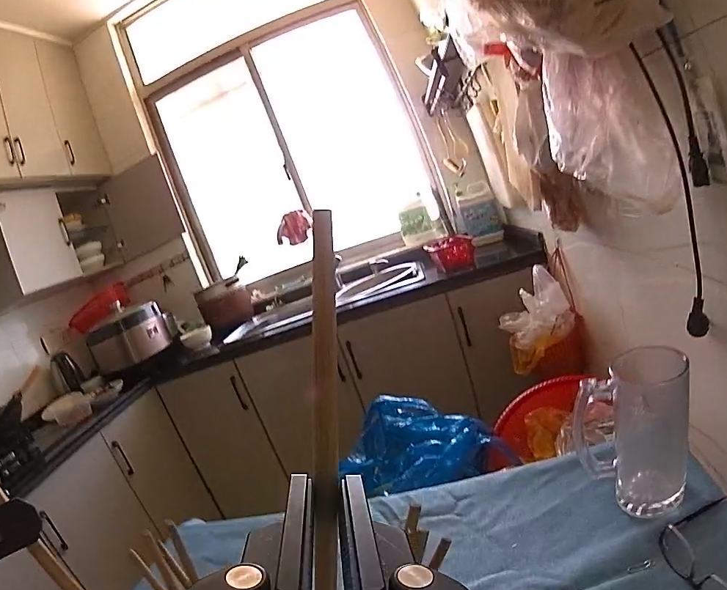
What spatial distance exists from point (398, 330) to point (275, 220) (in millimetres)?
926

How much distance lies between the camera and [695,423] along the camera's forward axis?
1.840 ft

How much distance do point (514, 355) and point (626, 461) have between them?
0.83 m

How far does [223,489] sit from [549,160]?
1604 millimetres

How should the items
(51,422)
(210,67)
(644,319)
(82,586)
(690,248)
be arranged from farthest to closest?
(210,67) → (51,422) → (82,586) → (644,319) → (690,248)

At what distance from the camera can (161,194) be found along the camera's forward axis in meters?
1.94

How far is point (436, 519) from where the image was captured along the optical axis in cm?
45.6

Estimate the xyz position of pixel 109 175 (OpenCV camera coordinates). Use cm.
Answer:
(-121.1, -63.6, 191.2)

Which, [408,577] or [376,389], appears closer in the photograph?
[408,577]

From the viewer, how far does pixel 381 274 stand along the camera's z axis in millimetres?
1760

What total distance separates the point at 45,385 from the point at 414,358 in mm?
1494

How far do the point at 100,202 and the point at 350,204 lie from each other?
4.045ft

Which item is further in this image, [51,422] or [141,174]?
[141,174]

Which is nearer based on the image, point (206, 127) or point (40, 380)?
point (40, 380)

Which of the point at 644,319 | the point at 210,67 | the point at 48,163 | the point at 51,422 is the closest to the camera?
the point at 644,319

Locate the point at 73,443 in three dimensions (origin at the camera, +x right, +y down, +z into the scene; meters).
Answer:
(-0.832, 0.400, 1.049)

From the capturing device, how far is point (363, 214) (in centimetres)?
198.1

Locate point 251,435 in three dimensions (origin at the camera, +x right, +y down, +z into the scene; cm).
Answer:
(-40.2, 50.5, 153.8)

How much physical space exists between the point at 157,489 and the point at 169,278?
3.390 ft

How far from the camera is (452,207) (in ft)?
5.78

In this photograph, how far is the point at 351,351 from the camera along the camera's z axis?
143.6 cm

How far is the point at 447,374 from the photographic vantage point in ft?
4.65

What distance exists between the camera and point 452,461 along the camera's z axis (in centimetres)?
67.7
